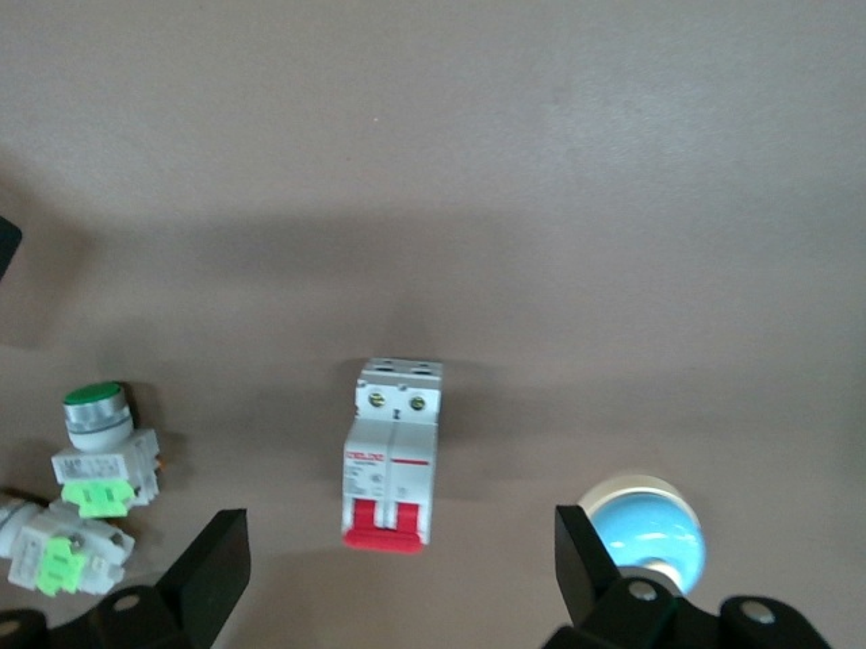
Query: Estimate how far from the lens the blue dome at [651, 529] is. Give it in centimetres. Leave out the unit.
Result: 25.3
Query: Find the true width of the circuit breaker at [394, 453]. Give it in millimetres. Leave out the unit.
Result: 37
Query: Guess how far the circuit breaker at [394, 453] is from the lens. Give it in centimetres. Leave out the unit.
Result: 21.0
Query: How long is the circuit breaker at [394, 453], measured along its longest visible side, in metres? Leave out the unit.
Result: 0.089
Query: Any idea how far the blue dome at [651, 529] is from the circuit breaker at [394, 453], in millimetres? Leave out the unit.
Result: 137
